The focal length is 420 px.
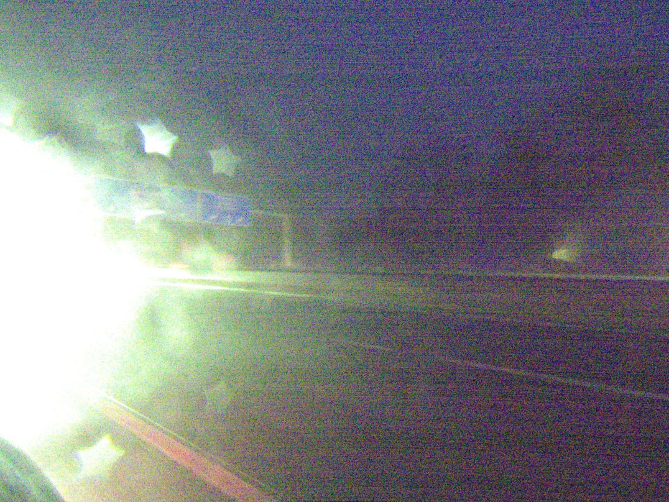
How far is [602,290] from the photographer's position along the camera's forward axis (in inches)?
340

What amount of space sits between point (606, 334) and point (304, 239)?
2366 inches

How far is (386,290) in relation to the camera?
40.4 ft

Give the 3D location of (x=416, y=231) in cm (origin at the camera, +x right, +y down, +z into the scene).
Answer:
(1147, -256, 5812)

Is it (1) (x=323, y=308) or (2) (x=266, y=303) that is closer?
(1) (x=323, y=308)

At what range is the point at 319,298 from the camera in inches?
547

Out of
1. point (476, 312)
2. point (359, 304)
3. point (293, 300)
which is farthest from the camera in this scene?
point (293, 300)

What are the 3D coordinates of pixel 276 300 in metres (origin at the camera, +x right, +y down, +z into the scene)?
(-1.87, 1.54, 13.39)

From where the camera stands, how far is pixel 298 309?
11.1 m

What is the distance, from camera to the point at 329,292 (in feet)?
45.4

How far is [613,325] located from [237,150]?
873cm

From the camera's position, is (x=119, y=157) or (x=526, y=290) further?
(x=526, y=290)

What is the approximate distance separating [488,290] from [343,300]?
459 centimetres

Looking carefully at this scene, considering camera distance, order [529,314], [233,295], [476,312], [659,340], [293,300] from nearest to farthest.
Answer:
1. [659,340]
2. [529,314]
3. [476,312]
4. [293,300]
5. [233,295]

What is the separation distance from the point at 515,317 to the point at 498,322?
402mm

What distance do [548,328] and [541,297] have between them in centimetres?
125

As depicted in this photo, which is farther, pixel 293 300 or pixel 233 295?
pixel 233 295

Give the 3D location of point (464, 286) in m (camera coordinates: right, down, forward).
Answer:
(3.38, 0.90, 10.72)

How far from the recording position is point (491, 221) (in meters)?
55.2

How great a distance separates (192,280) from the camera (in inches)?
791

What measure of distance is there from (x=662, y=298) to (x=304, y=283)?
33.3 feet

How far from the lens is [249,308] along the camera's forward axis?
11.8m

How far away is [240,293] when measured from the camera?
16268 mm
